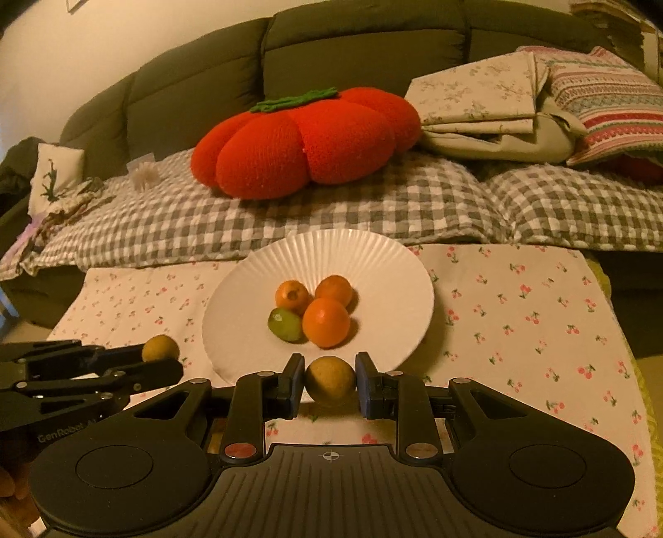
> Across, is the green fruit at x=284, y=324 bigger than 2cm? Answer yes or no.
Yes
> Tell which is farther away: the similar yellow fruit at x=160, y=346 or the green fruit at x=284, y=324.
The green fruit is further.
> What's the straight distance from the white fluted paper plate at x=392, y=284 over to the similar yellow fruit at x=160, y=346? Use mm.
~207mm
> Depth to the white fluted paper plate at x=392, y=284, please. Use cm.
Looks like 28.9cm.
